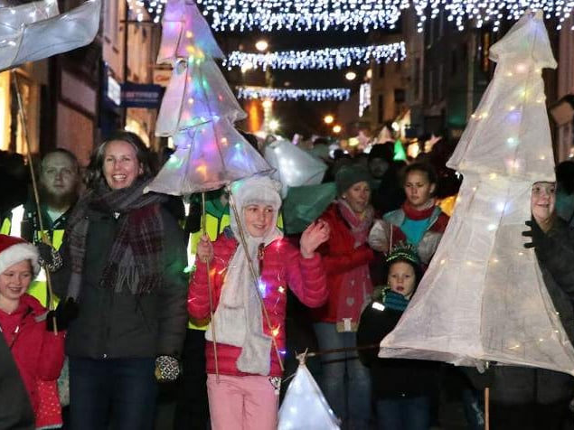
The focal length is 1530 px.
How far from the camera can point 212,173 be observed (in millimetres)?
9354

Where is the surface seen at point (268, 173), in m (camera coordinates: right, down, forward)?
(-0.12, -0.26, 9.74)

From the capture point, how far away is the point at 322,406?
333 inches

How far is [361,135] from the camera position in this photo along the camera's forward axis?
2115 inches

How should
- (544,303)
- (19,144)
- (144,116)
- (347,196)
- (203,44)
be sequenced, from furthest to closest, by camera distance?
(144,116) > (19,144) > (347,196) > (203,44) > (544,303)

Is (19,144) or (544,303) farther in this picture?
(19,144)

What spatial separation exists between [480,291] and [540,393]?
82 centimetres

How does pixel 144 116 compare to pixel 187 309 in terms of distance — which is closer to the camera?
pixel 187 309

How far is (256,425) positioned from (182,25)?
2.92 metres

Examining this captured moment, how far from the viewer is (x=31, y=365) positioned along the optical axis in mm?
7785

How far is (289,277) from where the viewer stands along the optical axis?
841cm

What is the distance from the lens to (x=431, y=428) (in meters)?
12.1

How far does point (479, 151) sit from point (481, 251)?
1.81ft

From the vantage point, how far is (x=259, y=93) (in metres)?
75.8

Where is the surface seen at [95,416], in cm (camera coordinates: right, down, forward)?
(-102, 108, 814)

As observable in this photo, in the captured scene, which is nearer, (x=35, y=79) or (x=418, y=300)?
(x=418, y=300)

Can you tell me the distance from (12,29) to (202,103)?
7.31 ft

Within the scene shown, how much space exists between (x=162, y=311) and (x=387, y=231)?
3481 millimetres

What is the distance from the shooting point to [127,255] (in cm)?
817

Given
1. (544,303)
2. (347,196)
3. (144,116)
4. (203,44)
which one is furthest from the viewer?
(144,116)

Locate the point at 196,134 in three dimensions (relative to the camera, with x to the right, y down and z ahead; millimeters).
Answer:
(-572, -512, 9671)

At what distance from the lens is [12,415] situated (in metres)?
4.52

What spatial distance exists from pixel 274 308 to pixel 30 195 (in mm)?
2497
